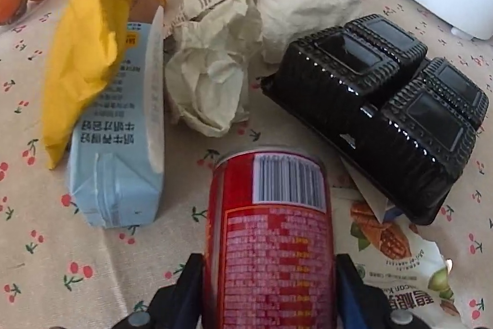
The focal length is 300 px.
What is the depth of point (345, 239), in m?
0.14
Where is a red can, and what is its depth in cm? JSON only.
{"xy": [269, 322], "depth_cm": 8.3}
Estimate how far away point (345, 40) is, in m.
0.14
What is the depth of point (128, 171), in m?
0.10
